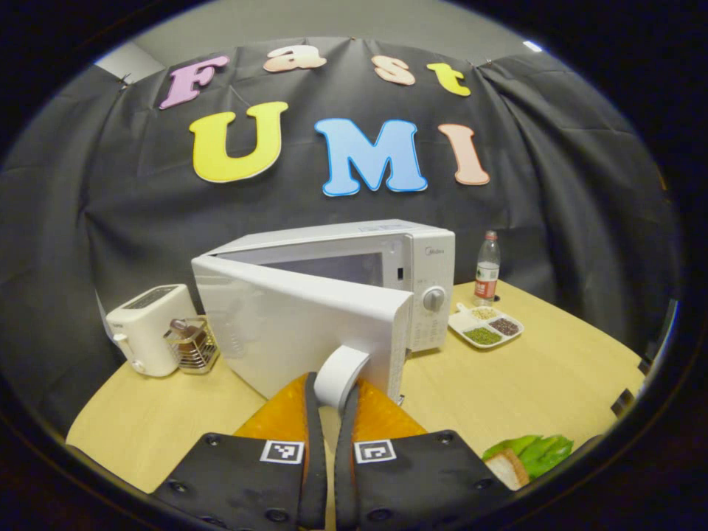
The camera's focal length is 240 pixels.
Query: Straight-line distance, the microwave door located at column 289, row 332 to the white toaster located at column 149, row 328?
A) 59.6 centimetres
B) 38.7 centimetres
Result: B
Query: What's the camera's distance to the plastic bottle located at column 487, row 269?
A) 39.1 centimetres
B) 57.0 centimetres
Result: B
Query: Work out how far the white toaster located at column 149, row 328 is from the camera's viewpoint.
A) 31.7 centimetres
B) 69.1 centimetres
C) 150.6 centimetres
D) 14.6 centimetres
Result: A
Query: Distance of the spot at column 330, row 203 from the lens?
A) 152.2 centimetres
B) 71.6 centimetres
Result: B
